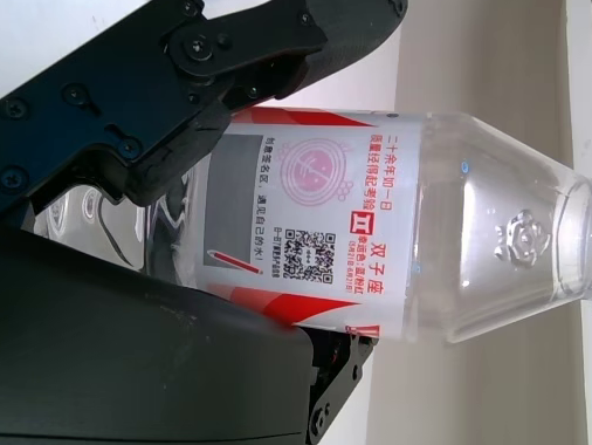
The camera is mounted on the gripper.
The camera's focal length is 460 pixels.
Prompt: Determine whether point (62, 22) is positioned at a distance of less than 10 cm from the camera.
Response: No

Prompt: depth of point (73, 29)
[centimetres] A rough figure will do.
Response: 20 cm

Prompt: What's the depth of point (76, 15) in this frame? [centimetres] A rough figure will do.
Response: 20 cm

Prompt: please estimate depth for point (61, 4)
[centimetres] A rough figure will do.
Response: 20 cm

